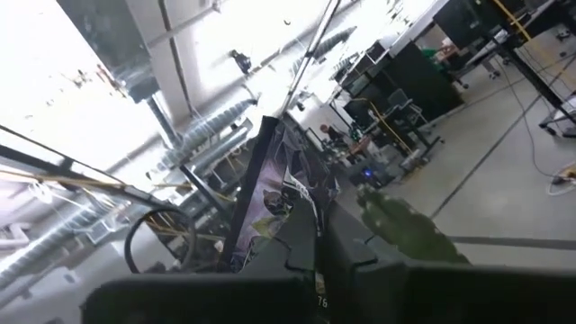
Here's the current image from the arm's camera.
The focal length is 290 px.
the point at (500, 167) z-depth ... 2.76 m
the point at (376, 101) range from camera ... 5.00 m
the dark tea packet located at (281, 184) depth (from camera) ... 0.11 m
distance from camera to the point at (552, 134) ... 2.59 m
